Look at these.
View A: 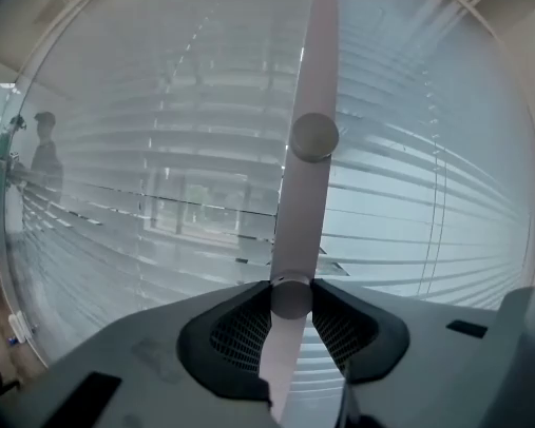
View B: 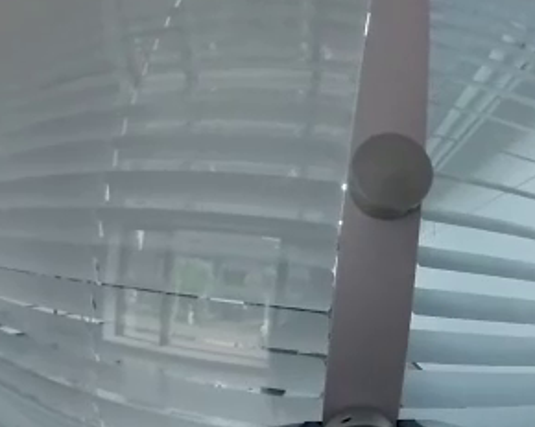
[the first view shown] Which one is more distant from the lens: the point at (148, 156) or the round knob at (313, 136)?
point at (148, 156)
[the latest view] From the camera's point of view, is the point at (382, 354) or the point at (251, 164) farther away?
point at (251, 164)
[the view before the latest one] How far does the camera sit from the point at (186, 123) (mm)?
147
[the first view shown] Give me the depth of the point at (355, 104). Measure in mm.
137
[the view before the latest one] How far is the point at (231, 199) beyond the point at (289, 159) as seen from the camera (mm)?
44
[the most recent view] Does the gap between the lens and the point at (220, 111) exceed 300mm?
No.
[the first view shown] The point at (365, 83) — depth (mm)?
132
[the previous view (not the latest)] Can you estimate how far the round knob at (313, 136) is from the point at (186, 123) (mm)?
138
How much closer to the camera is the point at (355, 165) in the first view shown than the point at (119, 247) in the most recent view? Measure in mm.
28
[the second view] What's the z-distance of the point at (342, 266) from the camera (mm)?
102
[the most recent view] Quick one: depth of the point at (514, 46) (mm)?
147
